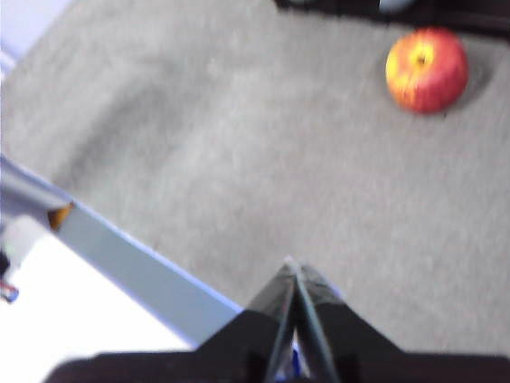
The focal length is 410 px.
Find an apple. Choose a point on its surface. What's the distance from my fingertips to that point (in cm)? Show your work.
Where the fingertips would meet: pixel (296, 272), depth ≈ 13.4 cm
Apple: pixel (427, 63), depth ≈ 35.1 cm
Ahead = object depth − fingertip depth = 35.1 − 13.4 = 21.7 cm
Right of the fingertips ≈ 11.2 cm
Down from the fingertips ≈ -13.7 cm
Straight-line distance = √(ahead² + right² + down²) = √(21.7² + 11.2² + (-13.7)²) = 28.0 cm
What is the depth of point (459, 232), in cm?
34.0
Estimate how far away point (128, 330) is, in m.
0.420
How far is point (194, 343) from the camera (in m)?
0.396
